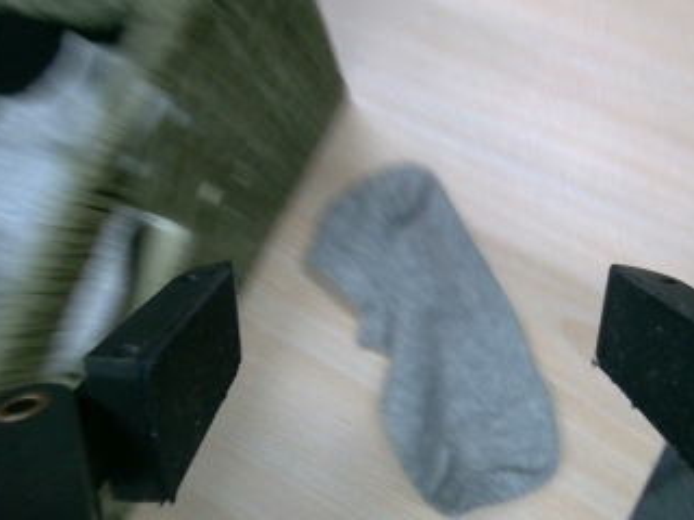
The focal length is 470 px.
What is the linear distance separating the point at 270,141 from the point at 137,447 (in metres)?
0.128

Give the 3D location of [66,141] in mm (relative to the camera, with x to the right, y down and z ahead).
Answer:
(-115, -49, 200)

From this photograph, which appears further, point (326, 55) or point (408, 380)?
point (408, 380)

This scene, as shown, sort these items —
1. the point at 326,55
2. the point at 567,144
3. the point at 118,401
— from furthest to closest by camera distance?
the point at 567,144 → the point at 326,55 → the point at 118,401

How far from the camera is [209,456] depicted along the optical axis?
0.219 metres

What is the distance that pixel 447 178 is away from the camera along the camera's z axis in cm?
21.2

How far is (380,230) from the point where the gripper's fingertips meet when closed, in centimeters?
10.2

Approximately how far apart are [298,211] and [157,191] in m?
0.098

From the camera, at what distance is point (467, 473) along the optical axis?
0.195 meters

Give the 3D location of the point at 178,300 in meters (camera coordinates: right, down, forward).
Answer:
(-0.028, 0.007, 0.082)

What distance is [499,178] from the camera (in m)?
0.208

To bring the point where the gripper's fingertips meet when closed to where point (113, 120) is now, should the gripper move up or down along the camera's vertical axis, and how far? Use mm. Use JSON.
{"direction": "up", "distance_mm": 37}

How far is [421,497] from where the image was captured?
20.1 cm

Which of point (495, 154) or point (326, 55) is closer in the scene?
point (326, 55)

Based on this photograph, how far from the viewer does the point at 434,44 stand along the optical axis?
0.717 ft

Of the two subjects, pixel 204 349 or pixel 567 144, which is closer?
pixel 204 349

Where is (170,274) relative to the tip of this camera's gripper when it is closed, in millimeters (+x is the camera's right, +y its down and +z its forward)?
(-73, -2, 46)

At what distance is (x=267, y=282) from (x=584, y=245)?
0.468ft

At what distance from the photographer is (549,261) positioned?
0.659 ft

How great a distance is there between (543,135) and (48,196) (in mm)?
208

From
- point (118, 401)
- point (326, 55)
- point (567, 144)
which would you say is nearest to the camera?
point (118, 401)

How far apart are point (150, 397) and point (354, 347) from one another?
0.499 feet

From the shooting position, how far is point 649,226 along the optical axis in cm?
19.5

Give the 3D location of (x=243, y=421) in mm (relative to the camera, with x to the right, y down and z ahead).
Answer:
(-47, 74, 218)

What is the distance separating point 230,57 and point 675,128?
18.8 centimetres

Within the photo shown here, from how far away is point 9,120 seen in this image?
8.10 inches

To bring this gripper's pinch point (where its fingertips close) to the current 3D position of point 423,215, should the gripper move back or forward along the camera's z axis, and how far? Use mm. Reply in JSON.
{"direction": "forward", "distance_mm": 98}
